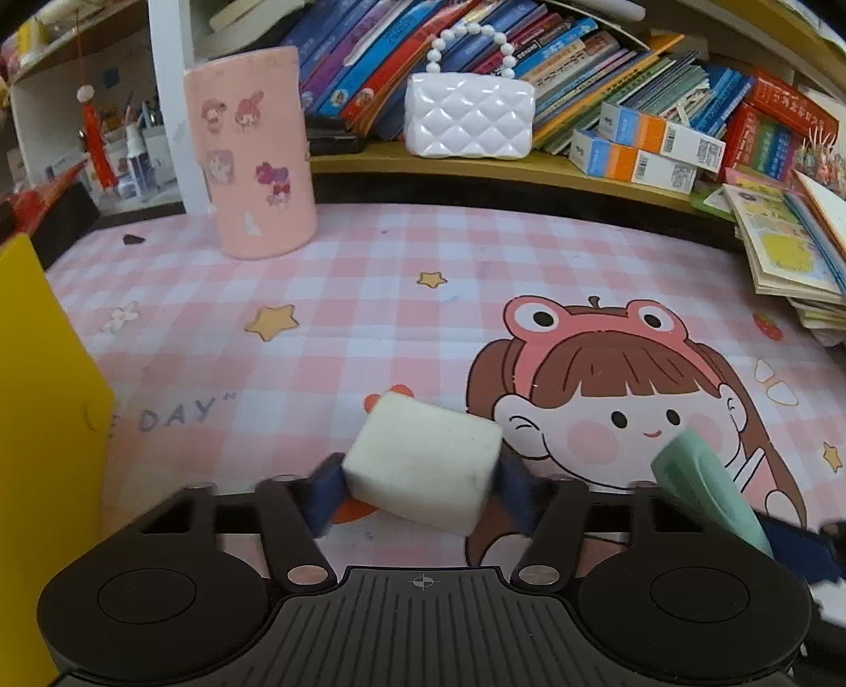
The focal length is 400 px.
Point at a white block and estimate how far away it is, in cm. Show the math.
Position in the image: (423, 465)
Opposite edges: (354, 441), (491, 483)
Size in pixels = √((491 - 354)² + (483 - 441)²) = 143 px
Physical size ≈ 5.0 cm
Depth = focal length × physical size / size in pixels = 400 × 5.0 / 143 = 14.0 cm
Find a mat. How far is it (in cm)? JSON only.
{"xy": [370, 275], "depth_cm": 26.9}
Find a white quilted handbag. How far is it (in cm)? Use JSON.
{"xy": [467, 122], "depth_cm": 31.6}
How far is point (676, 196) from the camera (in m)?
0.340
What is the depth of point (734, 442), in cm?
17.5
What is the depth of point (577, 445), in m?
0.178
